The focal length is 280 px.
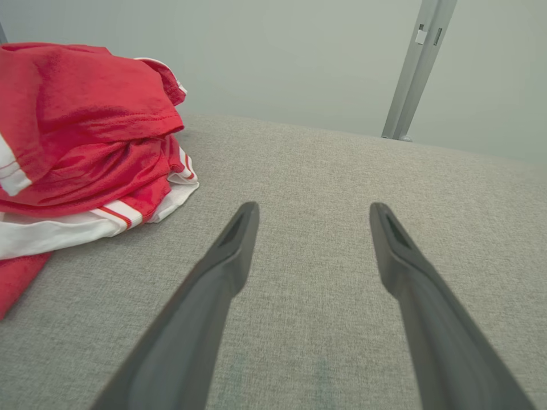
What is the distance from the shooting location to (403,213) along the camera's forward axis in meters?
0.255

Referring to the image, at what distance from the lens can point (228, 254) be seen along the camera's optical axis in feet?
0.272

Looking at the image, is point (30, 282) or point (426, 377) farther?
point (30, 282)

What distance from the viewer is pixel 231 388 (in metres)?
0.155

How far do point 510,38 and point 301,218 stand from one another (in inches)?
26.33

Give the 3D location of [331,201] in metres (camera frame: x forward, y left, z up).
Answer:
(0.264, -0.056, 0.003)

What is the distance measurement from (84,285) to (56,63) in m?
0.151

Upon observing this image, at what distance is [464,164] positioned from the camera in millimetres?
349

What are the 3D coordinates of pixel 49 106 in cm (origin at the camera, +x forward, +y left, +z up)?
(19.3, 14.8, 6.5)

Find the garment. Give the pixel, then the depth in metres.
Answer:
(61, 148), 0.207 metres

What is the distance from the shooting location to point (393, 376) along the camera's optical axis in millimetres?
157

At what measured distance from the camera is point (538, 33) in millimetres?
503

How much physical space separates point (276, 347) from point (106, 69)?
23.6 cm

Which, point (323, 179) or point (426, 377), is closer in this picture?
point (426, 377)

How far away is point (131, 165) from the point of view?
0.739 feet

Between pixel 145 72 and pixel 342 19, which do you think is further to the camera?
pixel 342 19

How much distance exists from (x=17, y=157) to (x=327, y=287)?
20.7 cm

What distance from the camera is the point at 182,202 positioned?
0.253 m
